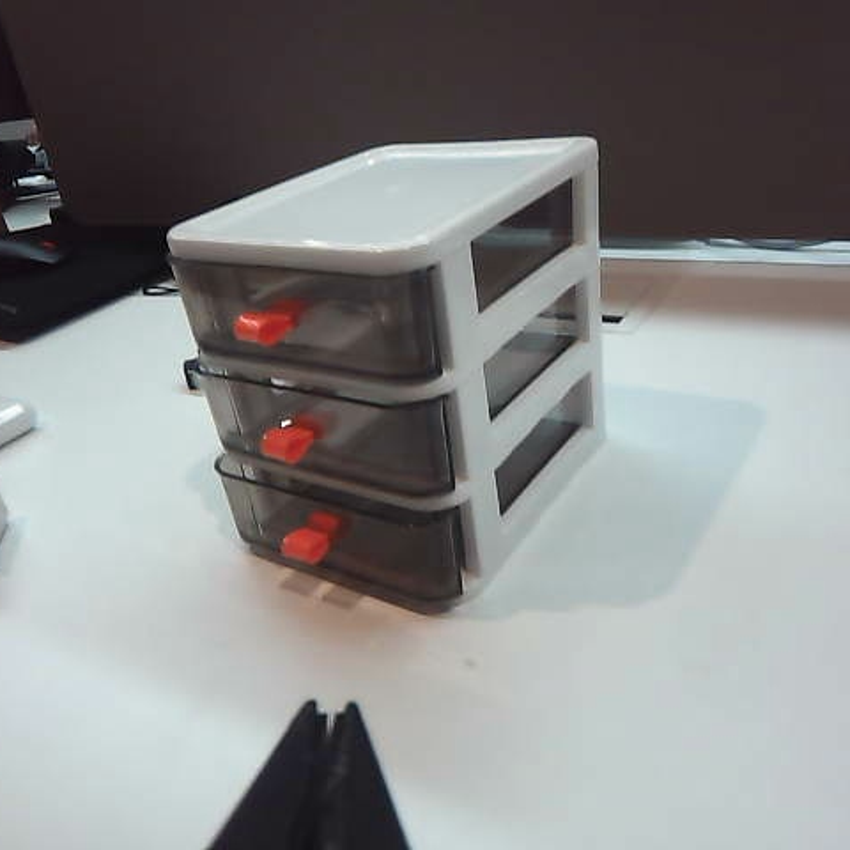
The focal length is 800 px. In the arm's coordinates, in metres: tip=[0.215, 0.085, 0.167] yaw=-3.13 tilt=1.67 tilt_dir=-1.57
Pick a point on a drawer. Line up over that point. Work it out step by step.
Drawer: at (337, 535)
Spot straight below the gripper: below the image
Offset right in the image ≈ -0.040 m
Offset up in the image ≈ 0.223 m
Image right, in the arm's axes = (cos(yaw), sin(yaw)) = (cos(-3.13), sin(-3.13)) = (-1.000, -0.012)
Image up, in the arm's axes = (-sin(yaw), cos(yaw)) = (0.012, -1.000)
Move = offset right · image right + offset up · image up = -0.040 · (-1.000, -0.012) + 0.223 · (0.012, -1.000) = (0.043, -0.223) m
New position = tip + move = (0.215, 0.085) + (0.043, -0.223) = (0.258, -0.138) m
Distance to move = √(0.043² + (-0.223)²) = 0.227 m
Already lined up (within 0.02 m)? 0.227 ≥ 0.02, so no
